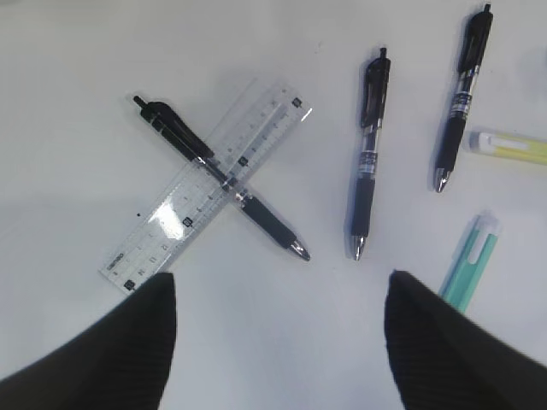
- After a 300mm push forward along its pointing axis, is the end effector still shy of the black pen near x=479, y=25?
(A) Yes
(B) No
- (B) No
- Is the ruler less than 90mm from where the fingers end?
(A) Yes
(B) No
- (B) No
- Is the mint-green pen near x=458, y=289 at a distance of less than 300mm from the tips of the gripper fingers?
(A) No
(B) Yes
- (B) Yes
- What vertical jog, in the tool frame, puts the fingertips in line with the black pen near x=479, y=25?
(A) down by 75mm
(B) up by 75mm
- (B) up by 75mm
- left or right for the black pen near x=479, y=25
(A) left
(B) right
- (B) right
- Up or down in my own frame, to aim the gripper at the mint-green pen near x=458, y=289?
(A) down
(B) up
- (A) down
